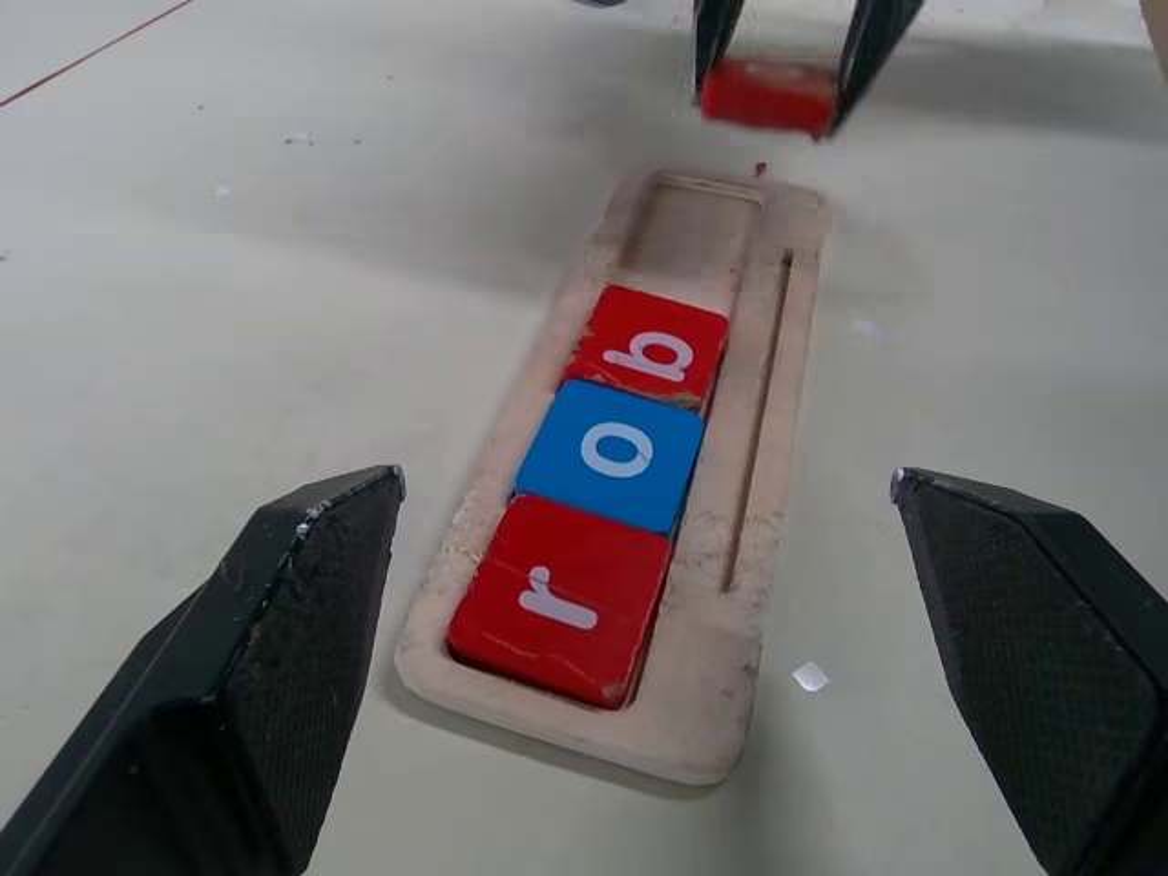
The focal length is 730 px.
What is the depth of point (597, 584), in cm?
12.9
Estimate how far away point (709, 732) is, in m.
0.118
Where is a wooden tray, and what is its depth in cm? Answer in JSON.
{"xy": [727, 247], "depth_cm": 20.3}
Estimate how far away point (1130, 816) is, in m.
0.061
